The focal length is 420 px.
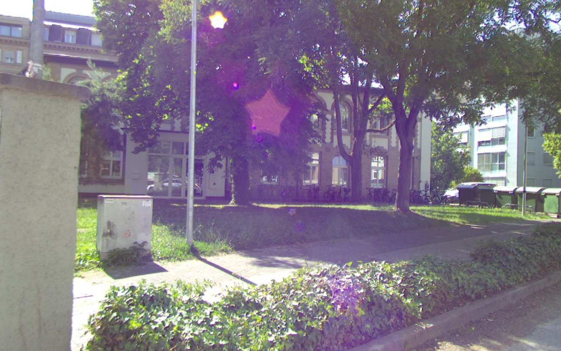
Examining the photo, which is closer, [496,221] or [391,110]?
[391,110]

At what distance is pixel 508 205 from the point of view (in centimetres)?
2295

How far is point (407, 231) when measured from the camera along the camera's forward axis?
11.3 metres

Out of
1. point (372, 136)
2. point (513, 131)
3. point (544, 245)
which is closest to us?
point (544, 245)

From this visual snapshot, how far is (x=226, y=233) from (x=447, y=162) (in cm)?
3988

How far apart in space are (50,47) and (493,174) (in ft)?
193

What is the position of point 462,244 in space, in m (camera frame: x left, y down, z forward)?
(-3.90, 1.42, 9.16)

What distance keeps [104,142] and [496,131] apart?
4934 cm

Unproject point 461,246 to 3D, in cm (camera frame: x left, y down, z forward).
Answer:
(-376, 142, 891)

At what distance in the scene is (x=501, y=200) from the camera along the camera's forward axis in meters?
24.1

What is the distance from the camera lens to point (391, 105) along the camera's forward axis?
531 inches

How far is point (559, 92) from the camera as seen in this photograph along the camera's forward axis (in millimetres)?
8650

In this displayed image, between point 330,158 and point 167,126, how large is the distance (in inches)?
426

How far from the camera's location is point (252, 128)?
43.1ft

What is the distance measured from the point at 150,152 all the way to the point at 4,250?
769 inches

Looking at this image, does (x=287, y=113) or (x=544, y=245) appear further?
(x=287, y=113)

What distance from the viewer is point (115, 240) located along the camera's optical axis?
6.52 metres

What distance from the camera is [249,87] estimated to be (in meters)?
11.2

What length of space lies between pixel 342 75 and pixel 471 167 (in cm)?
5027

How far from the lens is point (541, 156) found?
51524 mm

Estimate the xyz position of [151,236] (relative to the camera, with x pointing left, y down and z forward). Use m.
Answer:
(2.46, 1.12, 7.99)

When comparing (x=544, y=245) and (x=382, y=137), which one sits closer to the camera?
(x=544, y=245)

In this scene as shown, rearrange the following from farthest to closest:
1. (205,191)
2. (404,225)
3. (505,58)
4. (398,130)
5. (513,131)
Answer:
1. (513,131)
2. (205,191)
3. (398,130)
4. (404,225)
5. (505,58)
